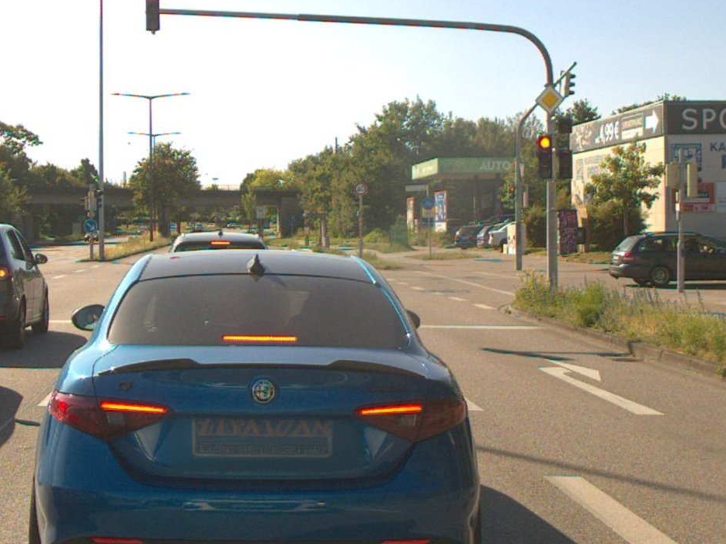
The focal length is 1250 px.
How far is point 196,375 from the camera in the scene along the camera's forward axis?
4529 millimetres

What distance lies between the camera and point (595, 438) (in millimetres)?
9821

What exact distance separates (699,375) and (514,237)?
4792 cm

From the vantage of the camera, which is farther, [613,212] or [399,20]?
[613,212]

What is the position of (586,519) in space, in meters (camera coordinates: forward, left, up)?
(6.97, -1.20, -1.28)

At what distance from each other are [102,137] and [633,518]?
5557cm

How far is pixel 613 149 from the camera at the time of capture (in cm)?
5485

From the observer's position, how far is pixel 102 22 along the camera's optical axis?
60243mm

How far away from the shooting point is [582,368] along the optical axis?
15141mm

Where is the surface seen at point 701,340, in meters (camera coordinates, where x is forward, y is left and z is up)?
(15.97, -4.18, -0.80)

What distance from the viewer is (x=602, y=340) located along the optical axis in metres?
19.0

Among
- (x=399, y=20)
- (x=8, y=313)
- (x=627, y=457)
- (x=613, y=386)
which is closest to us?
(x=627, y=457)

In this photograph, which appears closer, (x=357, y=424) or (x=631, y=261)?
(x=357, y=424)

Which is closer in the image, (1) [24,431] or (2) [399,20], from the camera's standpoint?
(1) [24,431]

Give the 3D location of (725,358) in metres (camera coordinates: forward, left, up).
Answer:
(14.89, -4.16, -0.94)

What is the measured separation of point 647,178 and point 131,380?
173ft

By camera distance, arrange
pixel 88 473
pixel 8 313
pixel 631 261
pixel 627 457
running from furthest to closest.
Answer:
pixel 631 261 → pixel 8 313 → pixel 627 457 → pixel 88 473

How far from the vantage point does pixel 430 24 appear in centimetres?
2488

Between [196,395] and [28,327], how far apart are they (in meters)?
12.3

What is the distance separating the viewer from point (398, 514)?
14.9 ft

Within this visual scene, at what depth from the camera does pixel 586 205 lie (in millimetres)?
61580

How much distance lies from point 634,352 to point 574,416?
256 inches

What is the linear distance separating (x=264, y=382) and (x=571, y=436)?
5.81 metres
